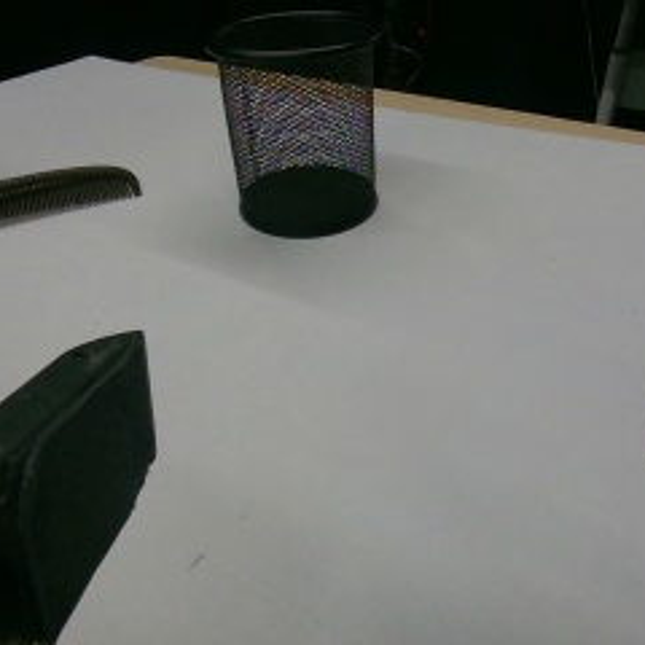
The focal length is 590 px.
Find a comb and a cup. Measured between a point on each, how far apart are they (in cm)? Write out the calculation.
Comb: pixel (65, 189), depth ≈ 36.7 cm
Cup: pixel (294, 57), depth ≈ 26.2 cm
Gap across the image ≈ 15.8 cm
Depth gap = 36.7 − 26.2 = 10.5 cm
Straight-line distance = √(gap across the image² + depth gap²) = √(15.8² + 10.5²) = 19.0 cm
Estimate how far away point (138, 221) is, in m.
0.347
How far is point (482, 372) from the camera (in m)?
0.239
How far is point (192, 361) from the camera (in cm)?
25.0
